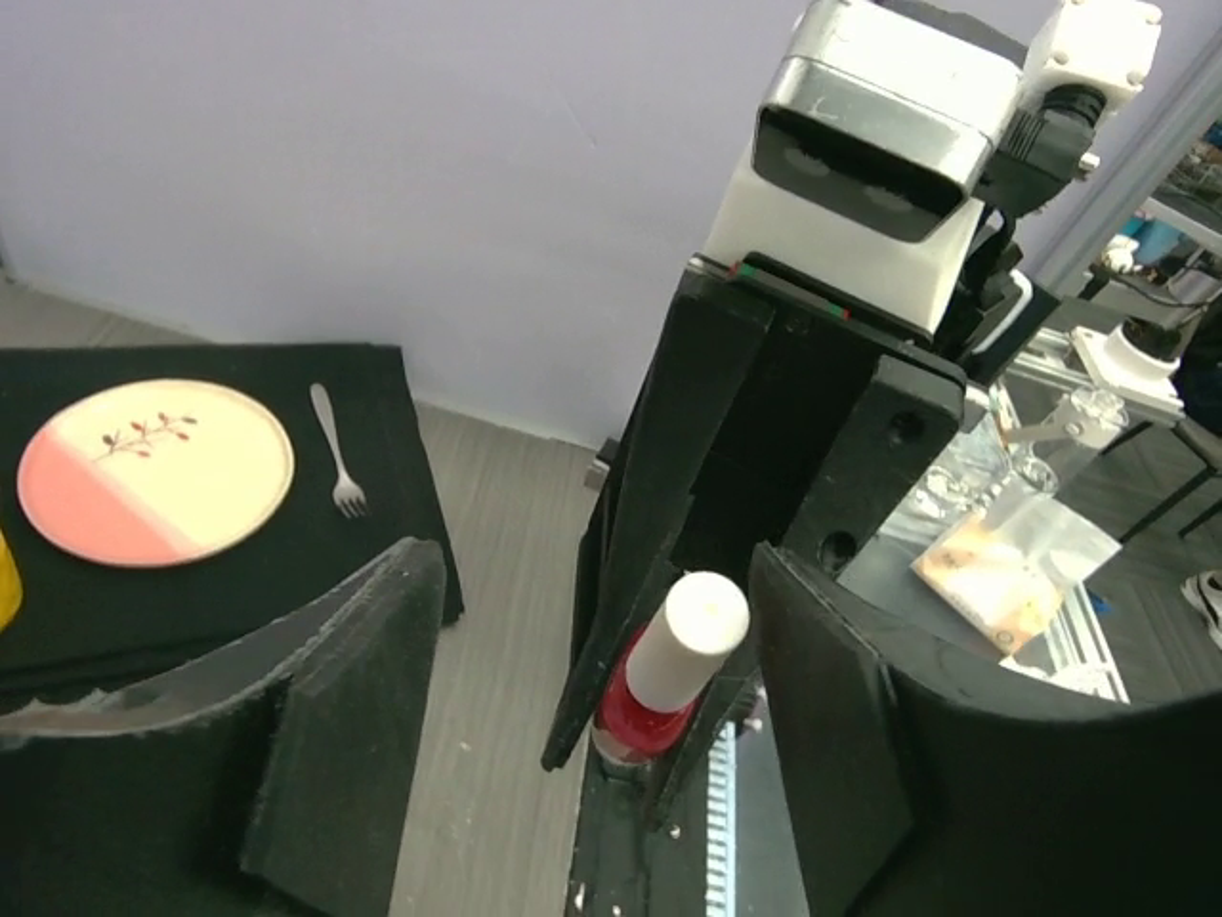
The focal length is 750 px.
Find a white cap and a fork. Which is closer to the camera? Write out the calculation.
White cap: pixel (701, 619), depth ~ 12.5 cm
Fork: pixel (350, 497), depth ~ 69.3 cm
Comparison: 12.5 < 69.3
Closer to the camera: white cap
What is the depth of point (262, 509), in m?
0.651
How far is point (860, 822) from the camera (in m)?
0.087
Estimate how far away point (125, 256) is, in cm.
78.1
